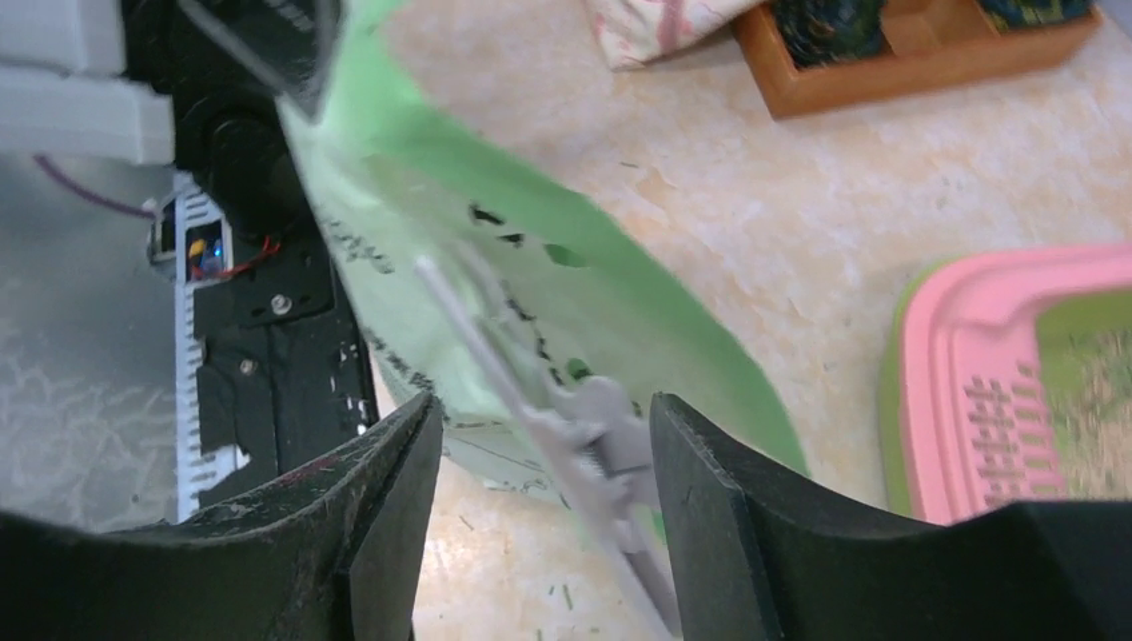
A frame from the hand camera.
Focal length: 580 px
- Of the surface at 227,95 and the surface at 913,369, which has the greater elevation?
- the surface at 227,95
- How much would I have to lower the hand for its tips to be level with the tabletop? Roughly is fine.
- 9 inches
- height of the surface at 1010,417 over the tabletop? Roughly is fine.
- 4 inches
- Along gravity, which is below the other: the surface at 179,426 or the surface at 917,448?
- the surface at 179,426
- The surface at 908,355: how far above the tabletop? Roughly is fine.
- 4 inches
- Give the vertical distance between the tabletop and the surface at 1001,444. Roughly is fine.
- 4 inches
